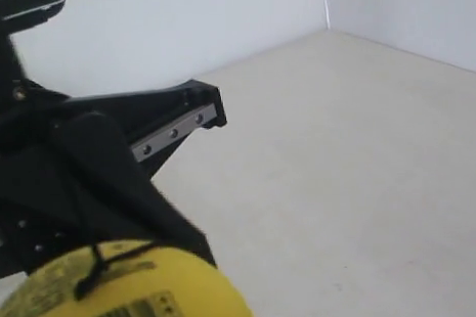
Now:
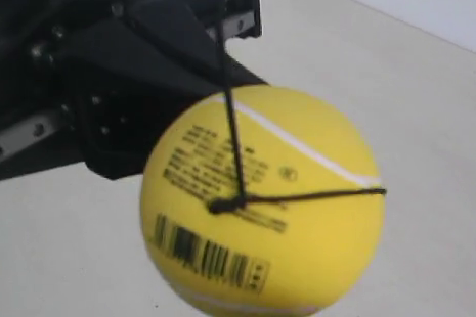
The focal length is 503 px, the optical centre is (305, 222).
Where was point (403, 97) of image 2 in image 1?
[451, 137]
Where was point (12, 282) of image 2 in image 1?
out of view
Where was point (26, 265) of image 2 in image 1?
out of view
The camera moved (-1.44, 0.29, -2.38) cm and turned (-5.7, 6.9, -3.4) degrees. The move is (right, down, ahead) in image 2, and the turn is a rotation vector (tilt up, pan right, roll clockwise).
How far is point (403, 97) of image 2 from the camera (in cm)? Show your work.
In image 1: (451, 137)
Lens distortion: small
With the camera's turn undone = (451, 137) rotated by (5.7, -6.9, 3.4) degrees = (396, 95)
Disparity in x = 396 - 403 = -7 px, too small to triangulate
Depth by eye ~ 63.3 cm
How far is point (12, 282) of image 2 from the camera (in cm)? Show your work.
In image 1: out of view, so can't triangulate
Depth by eye ~ 42.7 cm
